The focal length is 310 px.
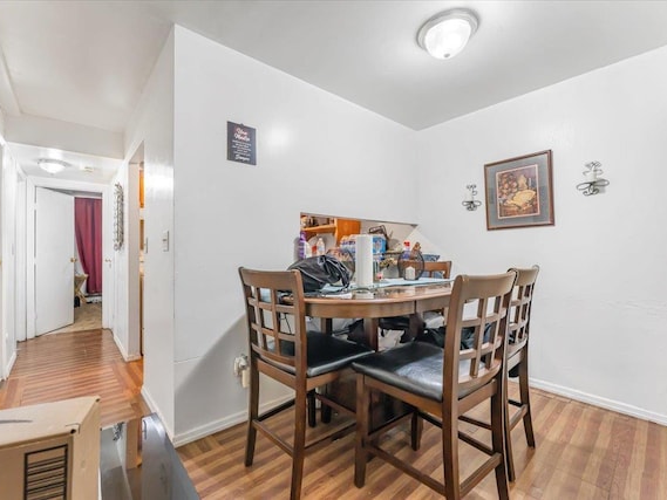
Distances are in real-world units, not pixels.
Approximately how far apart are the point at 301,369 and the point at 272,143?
1.52 metres

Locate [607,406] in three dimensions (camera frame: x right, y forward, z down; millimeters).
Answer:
(1829, 2178, 1052)

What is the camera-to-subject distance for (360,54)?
2.04m

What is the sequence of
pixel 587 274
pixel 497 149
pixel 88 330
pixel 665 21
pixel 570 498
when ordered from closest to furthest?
pixel 570 498, pixel 665 21, pixel 587 274, pixel 497 149, pixel 88 330

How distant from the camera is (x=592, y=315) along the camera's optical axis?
7.51ft

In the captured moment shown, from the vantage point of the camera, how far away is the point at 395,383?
123cm

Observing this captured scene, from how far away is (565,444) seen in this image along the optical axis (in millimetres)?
1750

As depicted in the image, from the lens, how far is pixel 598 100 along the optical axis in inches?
89.7

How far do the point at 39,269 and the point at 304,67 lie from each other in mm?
4261

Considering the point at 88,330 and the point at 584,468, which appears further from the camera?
the point at 88,330

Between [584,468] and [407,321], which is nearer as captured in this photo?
[584,468]

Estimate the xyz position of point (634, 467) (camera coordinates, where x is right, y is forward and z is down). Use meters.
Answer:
(1.45, 1.57, 1.05)

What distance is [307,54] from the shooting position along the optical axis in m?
2.03

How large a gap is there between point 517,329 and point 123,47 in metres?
2.74

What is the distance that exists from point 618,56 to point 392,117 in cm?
157

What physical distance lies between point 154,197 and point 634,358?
336cm

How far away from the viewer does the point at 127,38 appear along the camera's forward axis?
1799 mm

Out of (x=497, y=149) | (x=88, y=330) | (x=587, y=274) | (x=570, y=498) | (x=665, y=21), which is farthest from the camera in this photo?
(x=88, y=330)

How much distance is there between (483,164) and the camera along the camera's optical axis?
9.32 feet

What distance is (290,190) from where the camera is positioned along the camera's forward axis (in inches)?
86.7

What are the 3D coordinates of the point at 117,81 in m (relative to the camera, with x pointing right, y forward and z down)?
(-1.60, 2.22, -1.25)

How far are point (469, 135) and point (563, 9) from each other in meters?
1.24
